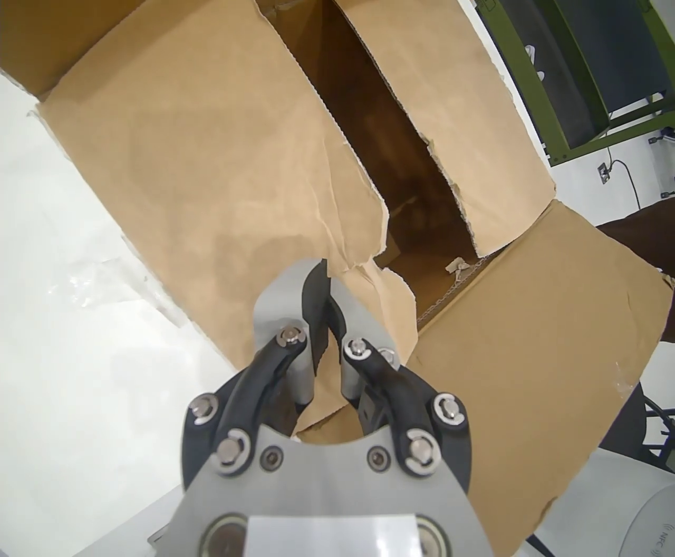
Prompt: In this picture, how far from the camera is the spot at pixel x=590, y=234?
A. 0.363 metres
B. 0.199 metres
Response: B

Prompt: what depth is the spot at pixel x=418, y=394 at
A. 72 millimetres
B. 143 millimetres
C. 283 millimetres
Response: A

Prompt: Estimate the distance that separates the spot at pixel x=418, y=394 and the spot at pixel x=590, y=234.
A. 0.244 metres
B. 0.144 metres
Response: A

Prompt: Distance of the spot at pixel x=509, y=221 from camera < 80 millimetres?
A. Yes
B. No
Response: B

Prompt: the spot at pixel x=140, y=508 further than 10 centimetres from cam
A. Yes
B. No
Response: A

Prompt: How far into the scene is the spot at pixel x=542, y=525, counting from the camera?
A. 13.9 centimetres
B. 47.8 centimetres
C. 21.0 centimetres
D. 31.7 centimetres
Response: D

